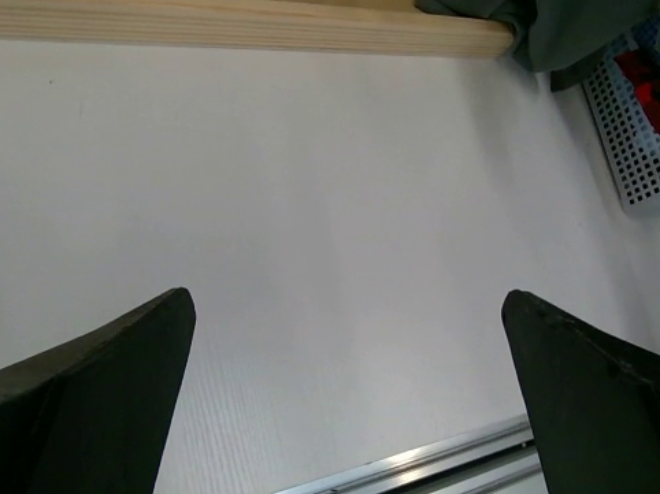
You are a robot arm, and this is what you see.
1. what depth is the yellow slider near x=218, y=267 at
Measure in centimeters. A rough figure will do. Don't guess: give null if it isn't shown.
null
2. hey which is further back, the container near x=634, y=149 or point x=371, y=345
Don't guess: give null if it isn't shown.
I'd go with the container near x=634, y=149.
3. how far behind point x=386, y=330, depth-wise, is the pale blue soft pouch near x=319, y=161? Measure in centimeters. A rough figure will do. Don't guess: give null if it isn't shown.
null
